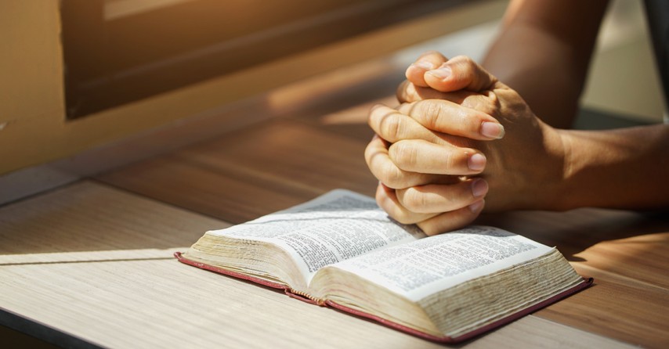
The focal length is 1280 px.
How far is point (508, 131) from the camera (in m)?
0.707
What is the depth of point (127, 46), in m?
0.856
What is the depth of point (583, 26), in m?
0.907
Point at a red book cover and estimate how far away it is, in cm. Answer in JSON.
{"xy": [385, 321], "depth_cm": 61.3}
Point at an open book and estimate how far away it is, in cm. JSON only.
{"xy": [392, 268], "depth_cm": 62.4}
